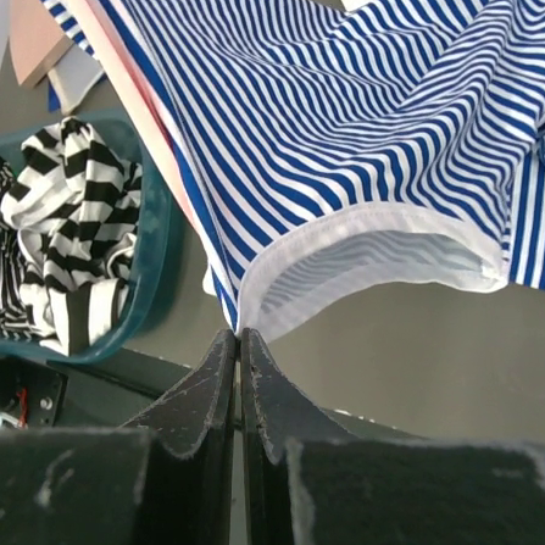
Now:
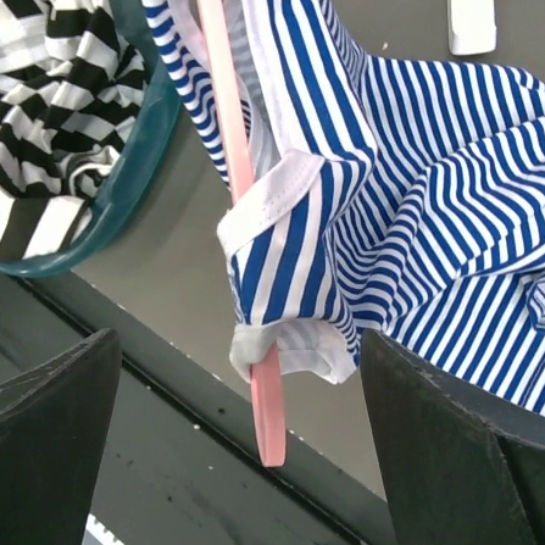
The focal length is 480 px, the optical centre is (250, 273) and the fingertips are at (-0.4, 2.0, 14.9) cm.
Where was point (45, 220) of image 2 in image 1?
[93, 302]
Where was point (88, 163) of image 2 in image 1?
[116, 252]
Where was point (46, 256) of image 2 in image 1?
[106, 334]
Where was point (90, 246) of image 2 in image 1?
[136, 315]
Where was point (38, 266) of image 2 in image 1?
[104, 345]
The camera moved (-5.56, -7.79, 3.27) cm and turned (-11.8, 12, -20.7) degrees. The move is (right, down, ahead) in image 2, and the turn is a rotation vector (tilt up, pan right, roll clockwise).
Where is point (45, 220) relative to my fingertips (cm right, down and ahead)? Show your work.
Same point in image 1: (93, 302)
Lens distortion: small
Corrected for the turn = (93, 302) rotated by (11.8, -12, 20.7) degrees = (-13, 118)
Parallax in y = 118 - 220 = -102 px
Pixels from centre = 118 - 273 = -155 px
Depth = (focal length * move down - pixels from centre * move ahead) / parallax = (480 * (-7.79) - (-155) * 3.27) / (-102) = (-3739.2 - (-506.85)) / (-102) = -3232.35 / (-102) = 31.7 cm
Right of the camera: about -13.7 cm
Down from the camera: about -3.6 cm
Offset = (right, down, depth) - fingertips = (-13.7, -3.6, 31.7) - (-0.4, 2.0, 14.9) = (-13.3, -5.6, 16.8) cm
Would the fingertips close on that exact spot? no
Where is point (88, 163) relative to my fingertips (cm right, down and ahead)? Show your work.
Same point in image 1: (116, 252)
Lens distortion: small
Corrected for the turn = (116, 252) rotated by (11.8, -12, 20.7) degrees = (30, 74)
Parallax in y = 74 - 163 = -89 px
Pixels from centre = 74 - 273 = -199 px
Depth = (focal length * move down - pixels from centre * move ahead) / parallax = (480 * (-7.79) - (-199) * 3.27) / (-89) = (-3739.2 - (-650.73)) / (-89) = -3088.47 / (-89) = 34.7 cm
Right of the camera = (x - centre x) * depth / focal length = (88 - 250) * 34.7 / 480 = -11.7 cm
Down from the camera = (y - centre y) * depth / focal length = (163 - 273) * 34.7 / 480 = -8.0 cm
Offset = (right, down, depth) - fingertips = (-11.7, -8.0, 34.7) - (-0.4, 2.0, 14.9) = (-11.3, -10.0, 19.8) cm
Would the fingertips close on that exact spot? no
